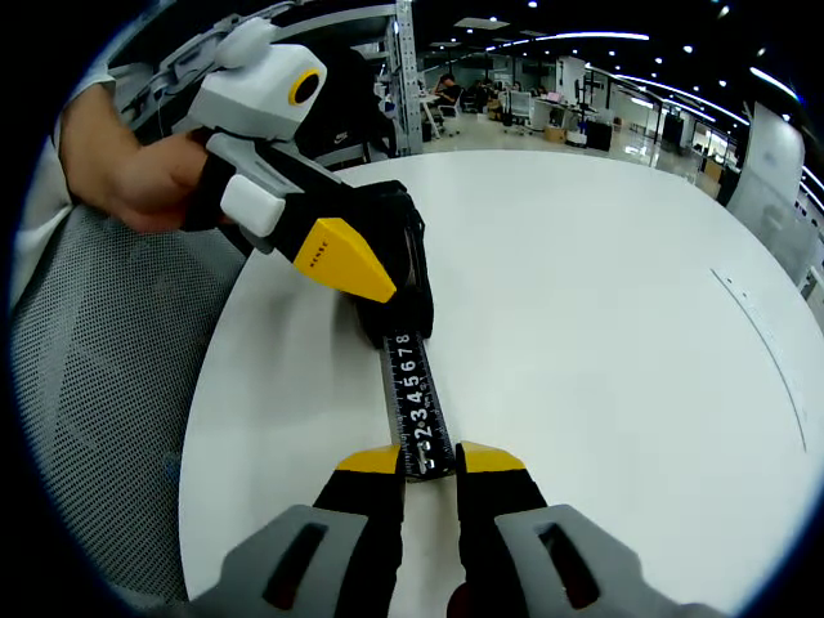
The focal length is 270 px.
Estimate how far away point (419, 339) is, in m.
0.158
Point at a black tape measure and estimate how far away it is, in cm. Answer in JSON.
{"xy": [419, 425], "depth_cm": 12.0}
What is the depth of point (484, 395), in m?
0.146
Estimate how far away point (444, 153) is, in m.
0.481
